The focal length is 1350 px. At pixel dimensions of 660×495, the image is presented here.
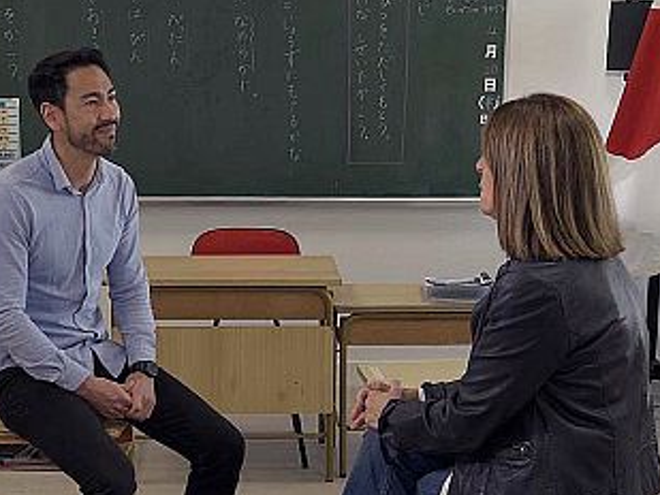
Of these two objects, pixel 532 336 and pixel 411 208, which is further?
pixel 411 208

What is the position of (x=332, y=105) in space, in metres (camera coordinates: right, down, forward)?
(0.01, -0.65, 6.33)

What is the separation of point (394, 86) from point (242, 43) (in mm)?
728

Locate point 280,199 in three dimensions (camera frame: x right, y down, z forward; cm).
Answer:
(-23, -22, 639)

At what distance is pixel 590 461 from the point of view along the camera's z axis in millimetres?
2793

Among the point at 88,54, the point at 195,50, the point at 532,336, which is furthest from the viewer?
the point at 195,50

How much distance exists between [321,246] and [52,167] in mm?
2851

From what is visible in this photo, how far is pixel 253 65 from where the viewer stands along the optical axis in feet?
20.6

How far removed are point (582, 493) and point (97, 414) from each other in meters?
1.48

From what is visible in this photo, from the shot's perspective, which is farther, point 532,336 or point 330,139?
point 330,139

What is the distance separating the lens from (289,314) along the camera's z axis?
511cm

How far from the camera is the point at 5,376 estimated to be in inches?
142

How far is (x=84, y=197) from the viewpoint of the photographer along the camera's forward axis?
3.78 meters

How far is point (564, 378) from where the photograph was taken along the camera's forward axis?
111 inches

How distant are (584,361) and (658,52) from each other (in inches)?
138

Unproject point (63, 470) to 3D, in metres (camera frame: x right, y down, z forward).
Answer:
(-0.71, 0.59, 3.50)

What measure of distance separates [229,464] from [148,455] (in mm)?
1688

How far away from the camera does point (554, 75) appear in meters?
6.44

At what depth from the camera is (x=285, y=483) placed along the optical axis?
515 centimetres

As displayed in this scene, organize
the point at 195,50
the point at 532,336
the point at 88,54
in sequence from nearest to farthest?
1. the point at 532,336
2. the point at 88,54
3. the point at 195,50

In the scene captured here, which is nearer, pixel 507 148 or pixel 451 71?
pixel 507 148

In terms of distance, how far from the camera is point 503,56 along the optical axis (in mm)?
6384

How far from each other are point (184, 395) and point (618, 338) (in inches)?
59.5
